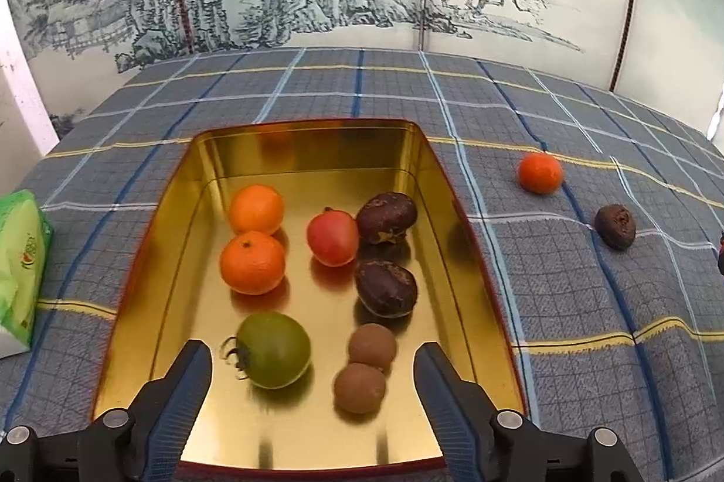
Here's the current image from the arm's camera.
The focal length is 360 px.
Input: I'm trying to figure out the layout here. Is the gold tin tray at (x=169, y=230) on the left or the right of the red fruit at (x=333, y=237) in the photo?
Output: Left.
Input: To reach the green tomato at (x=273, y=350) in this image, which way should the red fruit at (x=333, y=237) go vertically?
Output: Down.
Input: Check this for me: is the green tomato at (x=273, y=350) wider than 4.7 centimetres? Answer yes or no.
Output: No.
